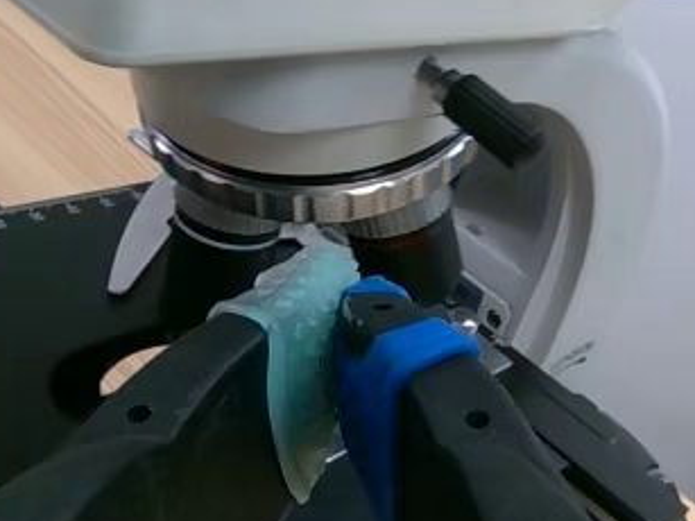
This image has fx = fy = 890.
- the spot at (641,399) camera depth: 1384 mm.
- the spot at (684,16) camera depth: 1081 mm.
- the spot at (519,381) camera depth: 226 mm.
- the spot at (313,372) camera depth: 119 mm.
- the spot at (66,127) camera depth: 658 mm.
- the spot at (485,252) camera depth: 254 mm.
